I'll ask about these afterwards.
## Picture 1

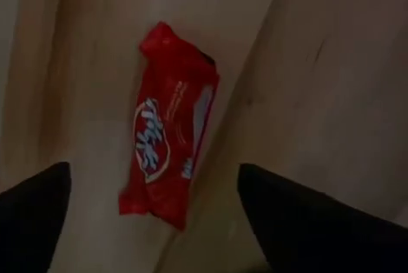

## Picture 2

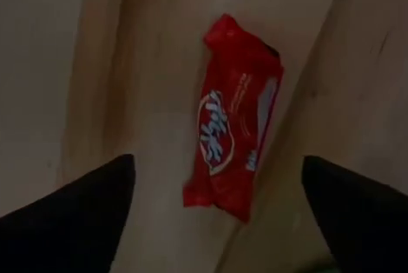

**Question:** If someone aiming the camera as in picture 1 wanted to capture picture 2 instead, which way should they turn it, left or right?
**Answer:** Left

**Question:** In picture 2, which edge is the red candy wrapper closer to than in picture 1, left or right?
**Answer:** Right

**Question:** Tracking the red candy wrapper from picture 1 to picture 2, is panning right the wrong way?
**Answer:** No

